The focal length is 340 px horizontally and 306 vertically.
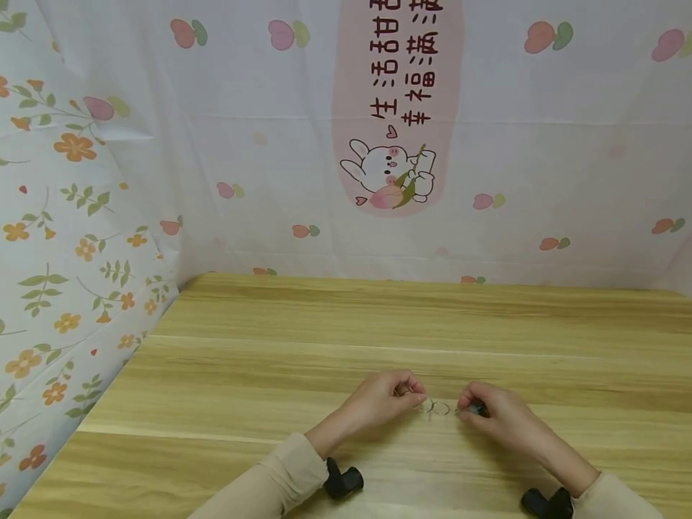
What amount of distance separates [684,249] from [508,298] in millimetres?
313

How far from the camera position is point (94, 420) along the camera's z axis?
0.487m

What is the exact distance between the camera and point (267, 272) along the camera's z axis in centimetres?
72.3

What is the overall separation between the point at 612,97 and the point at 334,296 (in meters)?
0.538

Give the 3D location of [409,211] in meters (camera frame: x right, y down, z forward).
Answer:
(0.109, -0.091, 0.568)

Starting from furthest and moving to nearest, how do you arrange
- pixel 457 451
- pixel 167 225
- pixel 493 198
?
pixel 167 225 > pixel 493 198 > pixel 457 451

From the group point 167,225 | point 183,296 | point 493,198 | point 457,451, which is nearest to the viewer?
point 457,451

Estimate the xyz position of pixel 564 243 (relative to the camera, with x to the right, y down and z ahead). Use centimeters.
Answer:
(38.7, -3.2, 56.7)

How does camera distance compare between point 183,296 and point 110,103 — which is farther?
point 183,296

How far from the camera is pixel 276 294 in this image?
68.1 cm

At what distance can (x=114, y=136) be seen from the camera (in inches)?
18.60

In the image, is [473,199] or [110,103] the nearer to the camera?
[110,103]

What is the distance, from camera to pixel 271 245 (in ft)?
2.201

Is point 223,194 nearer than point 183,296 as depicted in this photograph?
Yes

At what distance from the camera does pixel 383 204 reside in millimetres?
568

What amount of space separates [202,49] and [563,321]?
716mm

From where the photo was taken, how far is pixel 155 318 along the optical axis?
24.89 inches

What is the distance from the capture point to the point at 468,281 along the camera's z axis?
0.672 metres

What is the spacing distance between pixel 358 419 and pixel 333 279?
0.367 metres

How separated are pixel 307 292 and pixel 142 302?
0.278 meters

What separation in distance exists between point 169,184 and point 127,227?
9.9cm

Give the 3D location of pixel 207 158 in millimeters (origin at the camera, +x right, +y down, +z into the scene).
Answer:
(-216, -176, 553)

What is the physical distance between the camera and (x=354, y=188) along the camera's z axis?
0.552m
